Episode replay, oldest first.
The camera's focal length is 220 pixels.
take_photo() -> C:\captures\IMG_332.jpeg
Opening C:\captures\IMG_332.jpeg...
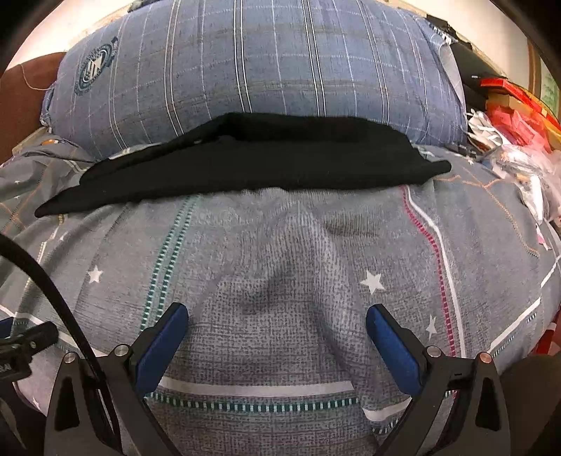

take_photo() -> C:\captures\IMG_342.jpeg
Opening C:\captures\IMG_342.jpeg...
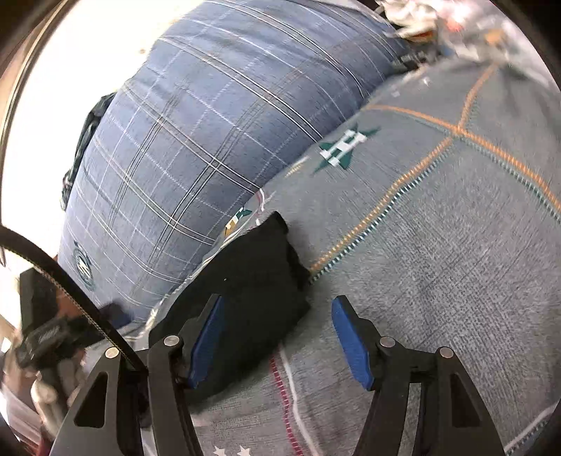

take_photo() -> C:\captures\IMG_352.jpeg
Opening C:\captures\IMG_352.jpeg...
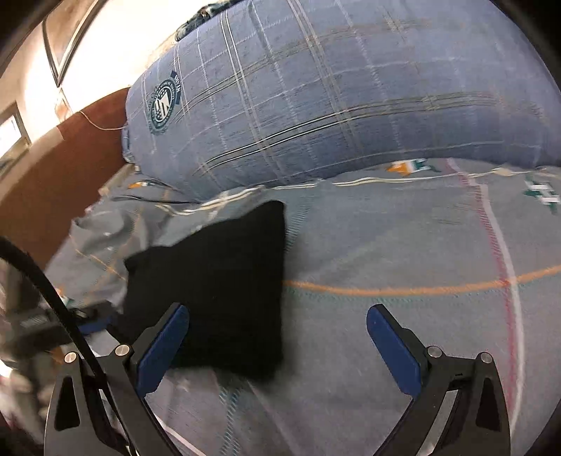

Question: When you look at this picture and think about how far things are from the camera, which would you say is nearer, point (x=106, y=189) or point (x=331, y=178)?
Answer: point (x=331, y=178)

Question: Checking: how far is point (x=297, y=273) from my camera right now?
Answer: 0.21 m

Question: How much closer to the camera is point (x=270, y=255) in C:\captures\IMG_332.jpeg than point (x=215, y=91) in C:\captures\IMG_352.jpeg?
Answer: 0.23 m

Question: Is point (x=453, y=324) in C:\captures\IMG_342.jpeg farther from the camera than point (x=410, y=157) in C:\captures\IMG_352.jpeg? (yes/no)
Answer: no

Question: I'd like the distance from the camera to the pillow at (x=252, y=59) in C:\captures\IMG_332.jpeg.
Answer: 0.32 m

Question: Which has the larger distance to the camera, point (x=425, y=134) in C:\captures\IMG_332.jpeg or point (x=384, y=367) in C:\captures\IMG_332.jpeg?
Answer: point (x=425, y=134) in C:\captures\IMG_332.jpeg

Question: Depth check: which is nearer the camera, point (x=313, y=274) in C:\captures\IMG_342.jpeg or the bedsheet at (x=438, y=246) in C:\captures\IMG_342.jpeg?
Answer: the bedsheet at (x=438, y=246) in C:\captures\IMG_342.jpeg

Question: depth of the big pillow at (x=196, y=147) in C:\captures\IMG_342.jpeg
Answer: 0.37 m

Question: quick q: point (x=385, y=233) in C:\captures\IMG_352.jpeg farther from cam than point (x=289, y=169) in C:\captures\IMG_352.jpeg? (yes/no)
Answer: no

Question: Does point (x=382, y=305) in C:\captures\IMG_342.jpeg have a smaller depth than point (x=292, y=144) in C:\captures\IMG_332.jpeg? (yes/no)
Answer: yes

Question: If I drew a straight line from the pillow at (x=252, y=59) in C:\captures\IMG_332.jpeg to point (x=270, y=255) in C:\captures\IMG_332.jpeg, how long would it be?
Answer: 0.43 m

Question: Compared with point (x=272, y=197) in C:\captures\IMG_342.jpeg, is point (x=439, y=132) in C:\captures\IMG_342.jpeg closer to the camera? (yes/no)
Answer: yes

